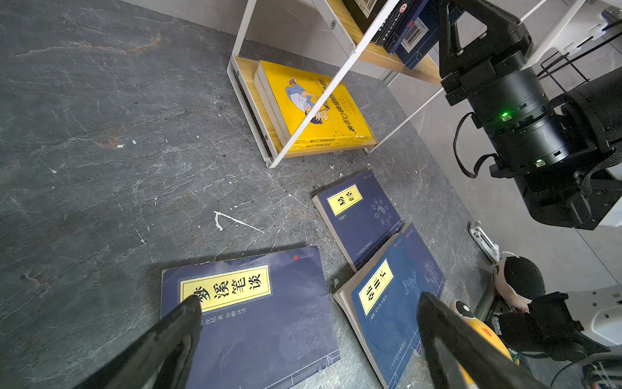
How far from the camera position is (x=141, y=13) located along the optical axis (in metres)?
0.362

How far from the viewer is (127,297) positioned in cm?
19.8

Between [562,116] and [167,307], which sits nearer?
[167,307]

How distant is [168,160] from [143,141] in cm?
3.5

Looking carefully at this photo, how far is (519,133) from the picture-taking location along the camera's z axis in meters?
0.231

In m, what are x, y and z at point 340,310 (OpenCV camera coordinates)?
(0.042, 0.164, 0.304)

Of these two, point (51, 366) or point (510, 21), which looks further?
point (510, 21)

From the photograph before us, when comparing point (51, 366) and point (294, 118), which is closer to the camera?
point (51, 366)

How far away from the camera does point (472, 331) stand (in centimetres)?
7.0

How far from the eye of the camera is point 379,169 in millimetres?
537

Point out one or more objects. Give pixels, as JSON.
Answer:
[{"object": "yellow book", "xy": [313, 101]}]

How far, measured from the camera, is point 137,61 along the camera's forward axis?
0.317 metres

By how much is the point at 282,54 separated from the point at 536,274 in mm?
774

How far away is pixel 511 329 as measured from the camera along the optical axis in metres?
0.441

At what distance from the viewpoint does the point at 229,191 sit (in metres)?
0.299

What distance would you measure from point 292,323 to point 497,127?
308 millimetres

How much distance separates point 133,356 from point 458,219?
0.760 metres

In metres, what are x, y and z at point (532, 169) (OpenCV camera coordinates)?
(0.245, -0.015, 0.240)
